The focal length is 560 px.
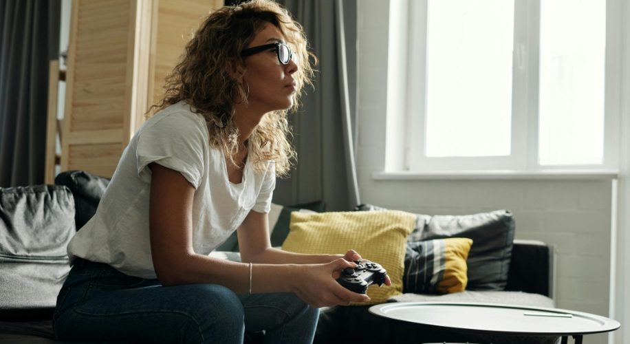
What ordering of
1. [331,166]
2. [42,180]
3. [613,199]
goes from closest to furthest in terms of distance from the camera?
[613,199], [331,166], [42,180]

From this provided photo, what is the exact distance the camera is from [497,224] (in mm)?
2264

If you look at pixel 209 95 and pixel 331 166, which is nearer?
pixel 209 95

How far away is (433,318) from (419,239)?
96 cm

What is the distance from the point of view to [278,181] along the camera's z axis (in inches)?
122

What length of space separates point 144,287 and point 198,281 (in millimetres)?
184

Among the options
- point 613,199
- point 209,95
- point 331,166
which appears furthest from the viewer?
point 331,166

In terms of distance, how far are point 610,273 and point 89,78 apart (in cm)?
269

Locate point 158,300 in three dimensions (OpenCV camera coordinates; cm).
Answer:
(-29, 24, 103)

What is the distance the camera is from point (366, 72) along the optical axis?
10.0 feet

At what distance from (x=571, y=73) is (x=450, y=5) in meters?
0.75

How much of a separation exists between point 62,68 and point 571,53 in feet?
9.49

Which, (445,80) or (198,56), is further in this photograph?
(445,80)

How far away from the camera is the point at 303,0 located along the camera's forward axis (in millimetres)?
3115

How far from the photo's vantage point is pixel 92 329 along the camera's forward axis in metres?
1.08

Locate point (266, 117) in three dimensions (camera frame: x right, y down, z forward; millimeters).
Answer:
(-137, -153, 1576)

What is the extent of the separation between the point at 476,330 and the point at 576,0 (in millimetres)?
2156

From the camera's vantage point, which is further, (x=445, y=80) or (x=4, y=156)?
(x=4, y=156)

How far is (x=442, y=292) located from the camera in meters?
2.11

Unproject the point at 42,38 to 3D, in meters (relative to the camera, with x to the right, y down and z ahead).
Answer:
(-1.82, -0.89, 3.71)

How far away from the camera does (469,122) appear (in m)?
2.96

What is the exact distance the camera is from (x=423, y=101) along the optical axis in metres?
3.09

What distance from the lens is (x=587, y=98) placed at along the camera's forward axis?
2668 mm
